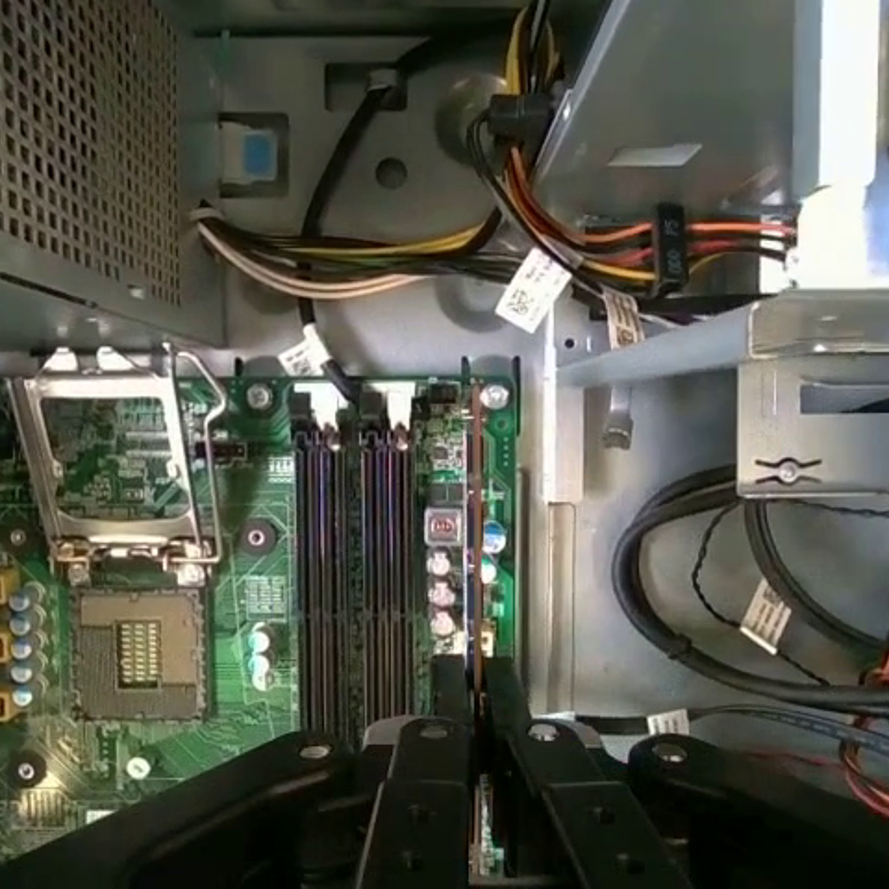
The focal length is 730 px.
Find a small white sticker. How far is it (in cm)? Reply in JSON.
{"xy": [539, 282], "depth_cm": 19.7}
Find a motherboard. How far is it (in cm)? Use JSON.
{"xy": [25, 686], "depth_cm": 22.6}
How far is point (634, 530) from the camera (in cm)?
23.4
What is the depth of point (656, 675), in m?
0.245
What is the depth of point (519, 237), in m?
0.228
